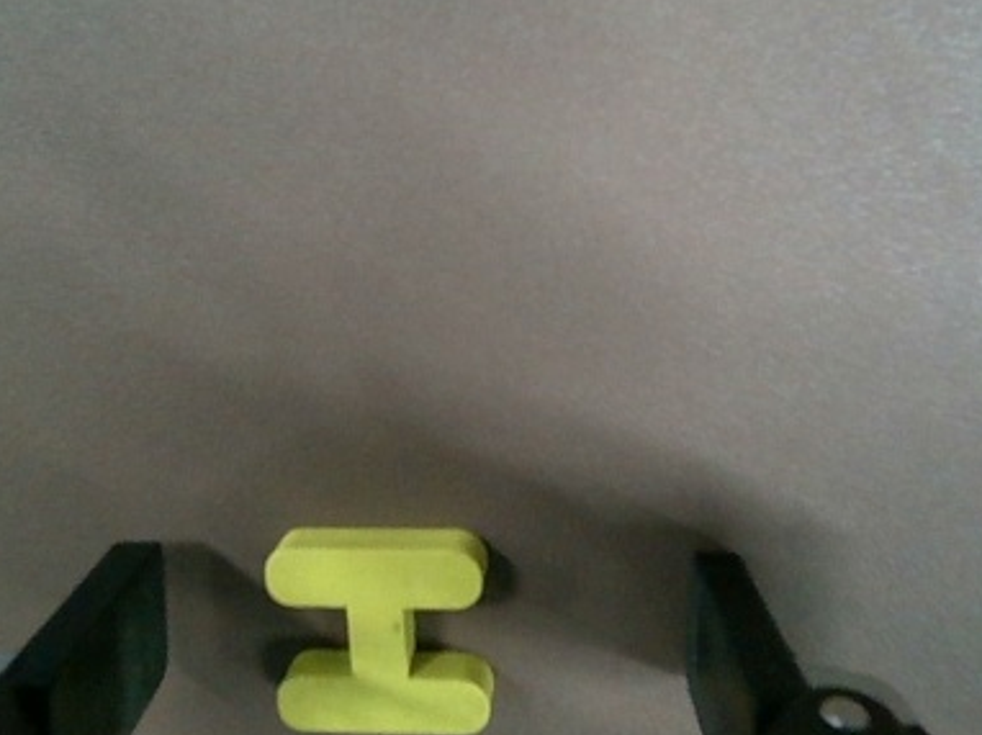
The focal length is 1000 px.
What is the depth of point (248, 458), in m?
0.147
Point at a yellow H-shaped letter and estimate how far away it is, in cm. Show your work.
Pixel: (374, 684)
Edge pixels: (379, 530), (379, 733)
Span in pixels = 733 - 530 = 203 px
Real span ≈ 3.0 cm
Distance = focal length × real span / span in pixels = 1000 × 3.0 / 203 = 14.8 cm
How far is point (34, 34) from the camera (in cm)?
13.9
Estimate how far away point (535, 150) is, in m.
0.136
